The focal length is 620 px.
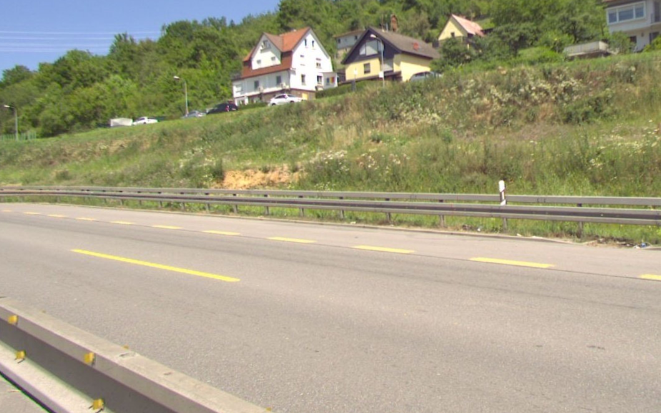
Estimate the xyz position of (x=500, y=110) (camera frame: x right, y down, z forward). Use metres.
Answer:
(10.60, -5.83, 37.67)

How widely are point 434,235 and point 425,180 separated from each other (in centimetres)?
747

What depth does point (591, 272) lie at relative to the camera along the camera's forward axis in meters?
8.76

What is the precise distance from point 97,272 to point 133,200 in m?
19.7

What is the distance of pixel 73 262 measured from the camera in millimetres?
11951

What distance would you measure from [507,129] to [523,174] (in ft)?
59.7

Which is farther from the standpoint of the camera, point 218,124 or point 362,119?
point 218,124

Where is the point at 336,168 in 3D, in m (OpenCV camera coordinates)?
(0.31, -1.54, 25.91)

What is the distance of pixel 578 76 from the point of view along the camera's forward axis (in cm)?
3677

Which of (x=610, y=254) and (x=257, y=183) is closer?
(x=610, y=254)

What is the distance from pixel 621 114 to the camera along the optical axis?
3235 centimetres

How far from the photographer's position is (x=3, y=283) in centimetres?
978

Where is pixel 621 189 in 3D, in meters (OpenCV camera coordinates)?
(8.06, -0.44, 16.32)

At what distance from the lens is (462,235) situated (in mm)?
14438

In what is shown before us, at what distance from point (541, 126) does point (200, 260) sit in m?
27.0

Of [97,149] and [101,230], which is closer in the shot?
[101,230]

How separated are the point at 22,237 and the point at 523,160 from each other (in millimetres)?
14573

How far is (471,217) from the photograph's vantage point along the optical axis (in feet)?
48.9

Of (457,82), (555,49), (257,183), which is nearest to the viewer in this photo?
(257,183)

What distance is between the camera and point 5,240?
17.1 metres

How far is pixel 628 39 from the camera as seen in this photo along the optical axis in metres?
57.3

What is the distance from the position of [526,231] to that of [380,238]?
3406 millimetres

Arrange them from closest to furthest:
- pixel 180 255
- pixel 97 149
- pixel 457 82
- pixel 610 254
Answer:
pixel 610 254 → pixel 180 255 → pixel 457 82 → pixel 97 149
